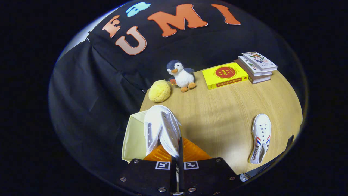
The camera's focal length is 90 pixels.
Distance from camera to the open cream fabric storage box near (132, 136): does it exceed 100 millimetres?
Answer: Yes.
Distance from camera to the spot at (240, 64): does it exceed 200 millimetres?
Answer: Yes.
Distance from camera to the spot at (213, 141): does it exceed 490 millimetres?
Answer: No.
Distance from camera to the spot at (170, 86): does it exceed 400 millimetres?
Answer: Yes.
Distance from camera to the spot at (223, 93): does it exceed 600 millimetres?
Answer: No.
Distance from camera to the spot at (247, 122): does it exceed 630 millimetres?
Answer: No.
